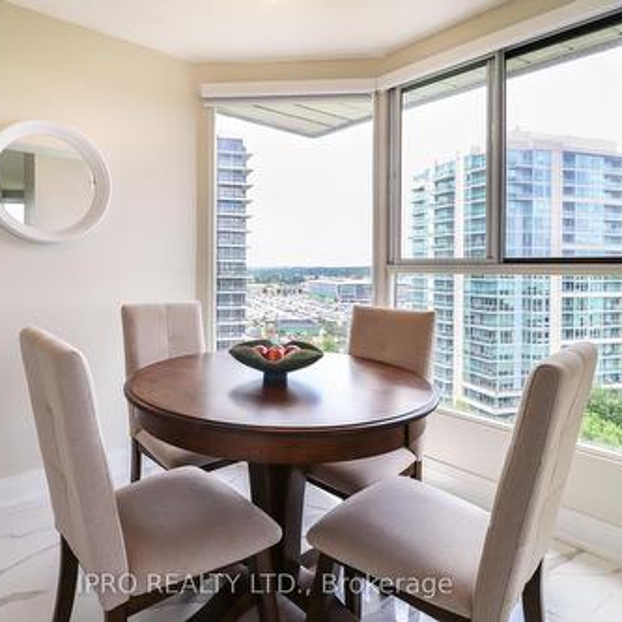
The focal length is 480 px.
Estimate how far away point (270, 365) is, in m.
1.732
